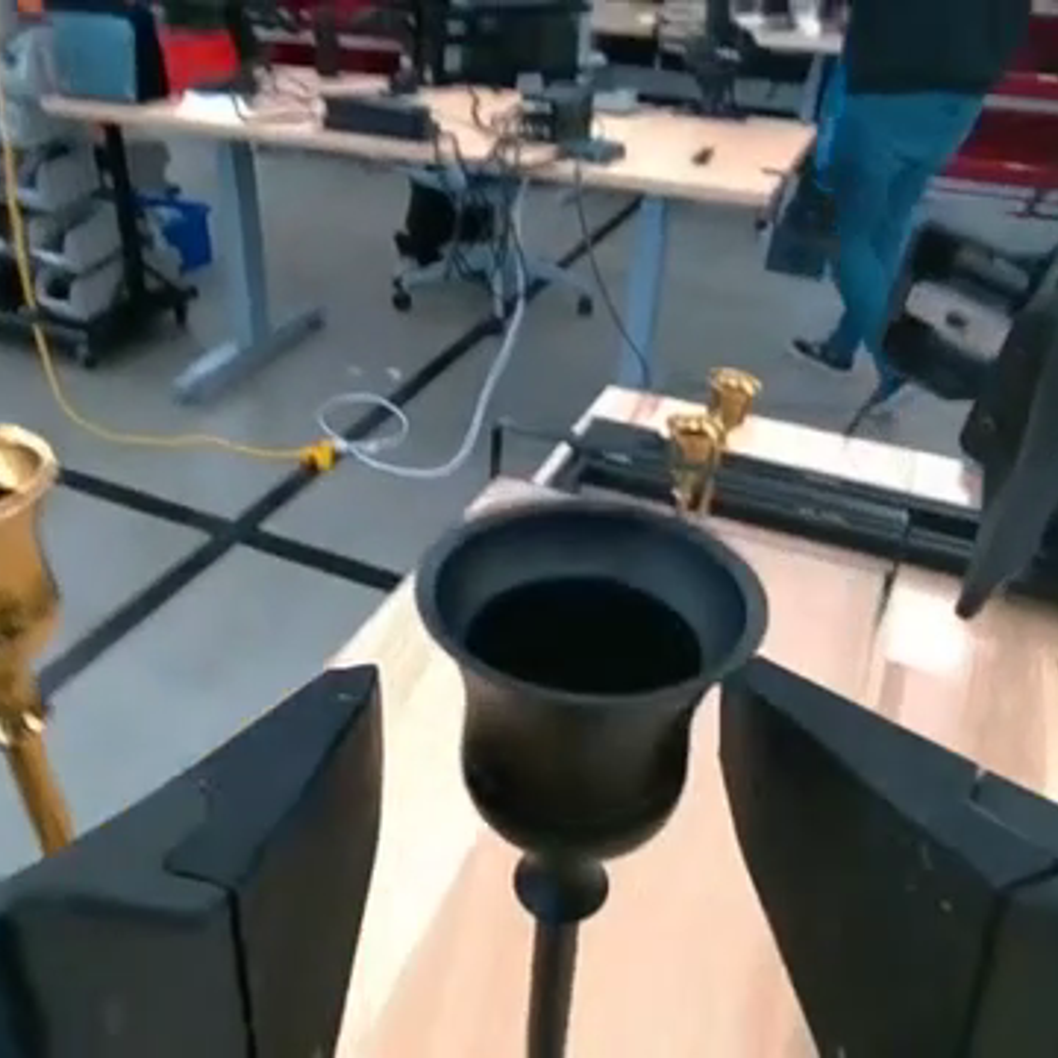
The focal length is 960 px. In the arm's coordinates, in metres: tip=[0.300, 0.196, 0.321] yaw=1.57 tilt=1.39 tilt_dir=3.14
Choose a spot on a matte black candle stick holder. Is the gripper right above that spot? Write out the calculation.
Matte black candle stick holder: pixel (592, 606)
Going straight down, the gripper lands at: (560, 703)
Offset right in the image ~ 0.003 m
Offset up in the image ~ 0.003 m
Image right, in the arm's axes = (cos(yaw), sin(yaw)) = (cos(1.57), sin(1.57)) = (0.001, 1.000)
Image up, in the arm's axes = (-sin(yaw), cos(yaw)) = (-1.000, 0.001)
Move = offset right * image right + offset up * image up = 0.003 * (0.001, 1.000) + 0.003 * (-1.000, 0.001) = (-0.003, 0.003) m
Target = tip + move = (0.300, 0.196) + (-0.003, 0.003) = (0.297, 0.199) m
Distance to move = sqrt((-0.003)**2 + 0.003**2) = 0.004 m
Lined up (within 0.02 m)? 0.004 < 0.02, so yes
